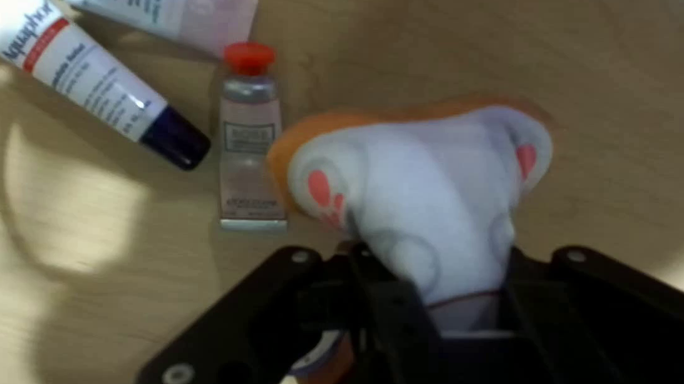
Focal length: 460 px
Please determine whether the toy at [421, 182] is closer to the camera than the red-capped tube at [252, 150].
yes
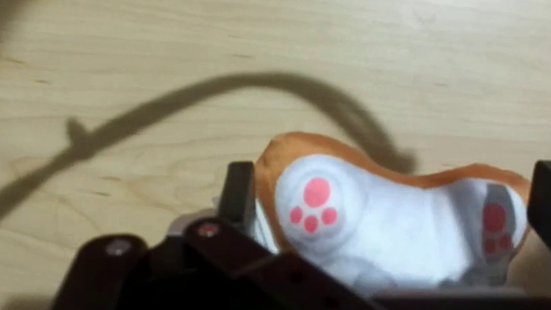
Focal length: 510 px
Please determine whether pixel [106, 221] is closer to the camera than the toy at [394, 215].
no
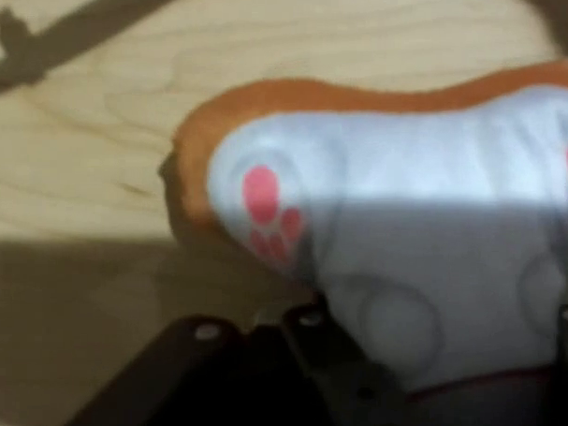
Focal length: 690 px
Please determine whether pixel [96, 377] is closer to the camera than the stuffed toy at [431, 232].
no
